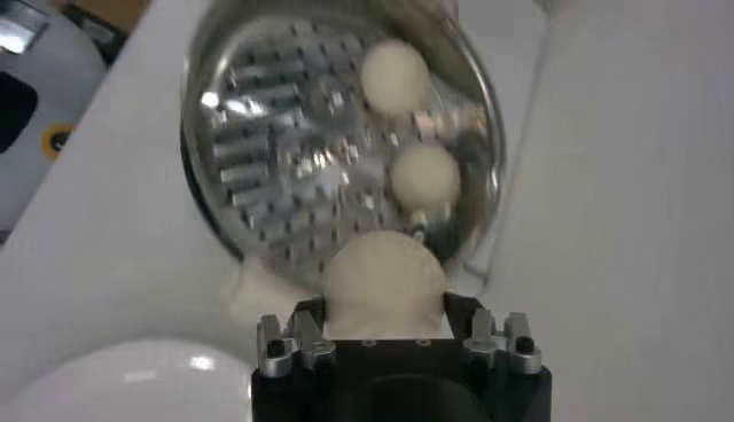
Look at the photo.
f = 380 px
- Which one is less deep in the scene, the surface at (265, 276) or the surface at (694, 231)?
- The surface at (265, 276).
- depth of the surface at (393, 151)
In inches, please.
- 16.0 in.
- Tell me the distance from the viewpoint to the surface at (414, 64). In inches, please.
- 15.2 in.
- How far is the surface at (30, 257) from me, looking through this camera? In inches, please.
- 15.1 in.
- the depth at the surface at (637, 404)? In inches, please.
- 15.3 in.
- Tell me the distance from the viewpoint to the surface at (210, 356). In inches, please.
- 17.1 in.
